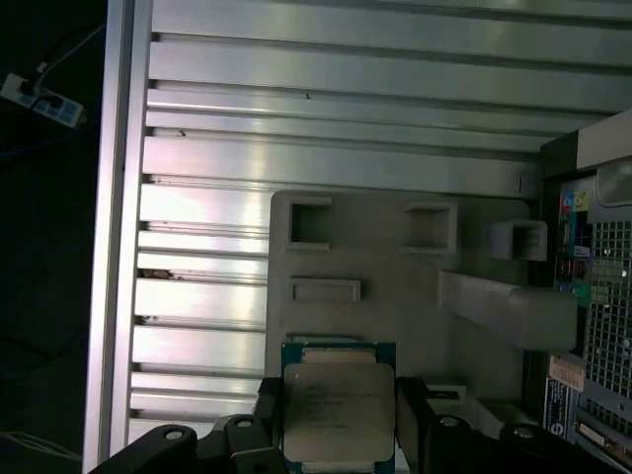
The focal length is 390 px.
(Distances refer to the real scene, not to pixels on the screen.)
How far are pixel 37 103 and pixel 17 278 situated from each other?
0.51 meters

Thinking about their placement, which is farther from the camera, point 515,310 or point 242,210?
point 242,210

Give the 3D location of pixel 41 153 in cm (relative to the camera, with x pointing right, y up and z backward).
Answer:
(-78.4, 25.7, -111.3)

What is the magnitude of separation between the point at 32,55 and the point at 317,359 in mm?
1395

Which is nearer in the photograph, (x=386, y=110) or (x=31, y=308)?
(x=386, y=110)

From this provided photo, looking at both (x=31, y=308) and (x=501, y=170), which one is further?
(x=31, y=308)

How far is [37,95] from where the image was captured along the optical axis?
43.38 inches

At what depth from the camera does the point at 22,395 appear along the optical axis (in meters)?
1.13

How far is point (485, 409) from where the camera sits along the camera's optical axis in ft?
1.02

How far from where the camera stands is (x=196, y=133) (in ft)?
1.08

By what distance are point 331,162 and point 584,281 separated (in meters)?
0.21

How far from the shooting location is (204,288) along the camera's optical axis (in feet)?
1.08

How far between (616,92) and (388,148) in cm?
20.2

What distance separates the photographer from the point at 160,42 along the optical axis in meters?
0.33

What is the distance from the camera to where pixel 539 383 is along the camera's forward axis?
1.049 ft

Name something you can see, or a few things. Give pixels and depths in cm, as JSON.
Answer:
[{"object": "cpu", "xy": [338, 410], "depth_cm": 14.9}, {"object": "grey fixture tray", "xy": [395, 296], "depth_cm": 32.4}]

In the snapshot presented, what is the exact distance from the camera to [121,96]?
326mm

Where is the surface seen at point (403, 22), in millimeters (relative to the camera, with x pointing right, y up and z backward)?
(76, 187, -329)
